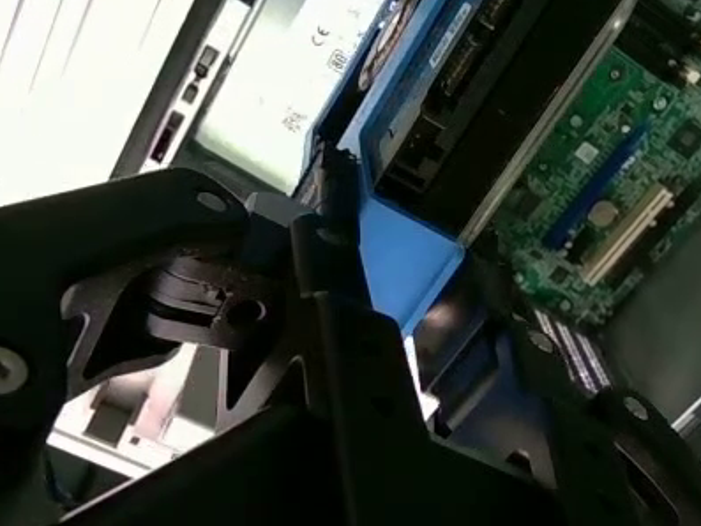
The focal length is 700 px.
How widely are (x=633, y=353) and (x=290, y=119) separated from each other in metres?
0.305

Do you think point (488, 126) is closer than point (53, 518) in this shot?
No

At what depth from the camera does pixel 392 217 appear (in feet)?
0.467

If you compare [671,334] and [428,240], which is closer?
[428,240]

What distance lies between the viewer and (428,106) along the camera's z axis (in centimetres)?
14.1

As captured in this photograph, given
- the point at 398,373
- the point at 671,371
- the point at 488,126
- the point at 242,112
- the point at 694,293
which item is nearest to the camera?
the point at 398,373

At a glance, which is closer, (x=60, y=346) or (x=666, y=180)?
(x=60, y=346)

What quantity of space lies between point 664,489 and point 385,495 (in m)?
0.058

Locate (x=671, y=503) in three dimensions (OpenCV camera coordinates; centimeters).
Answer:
(4.8, 3.6, 10.3)

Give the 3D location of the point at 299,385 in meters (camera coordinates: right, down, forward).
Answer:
(-0.007, 0.016, 0.093)

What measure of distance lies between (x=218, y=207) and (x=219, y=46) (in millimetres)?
218

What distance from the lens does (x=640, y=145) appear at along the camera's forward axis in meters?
0.475

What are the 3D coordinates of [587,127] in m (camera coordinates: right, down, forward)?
(0.160, -0.091, 0.470)

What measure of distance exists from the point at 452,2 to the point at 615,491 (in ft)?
0.344

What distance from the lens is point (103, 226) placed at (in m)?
0.091

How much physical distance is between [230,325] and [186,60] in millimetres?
225

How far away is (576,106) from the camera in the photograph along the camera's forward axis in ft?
1.524

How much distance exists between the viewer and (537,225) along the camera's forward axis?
503 millimetres

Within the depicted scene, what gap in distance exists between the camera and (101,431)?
2.016 feet

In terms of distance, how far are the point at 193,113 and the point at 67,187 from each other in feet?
0.786

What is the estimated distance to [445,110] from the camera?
141mm

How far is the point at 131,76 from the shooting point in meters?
0.476

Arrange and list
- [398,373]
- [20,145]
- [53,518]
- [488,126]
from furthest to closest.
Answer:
[20,145] > [488,126] > [398,373] > [53,518]
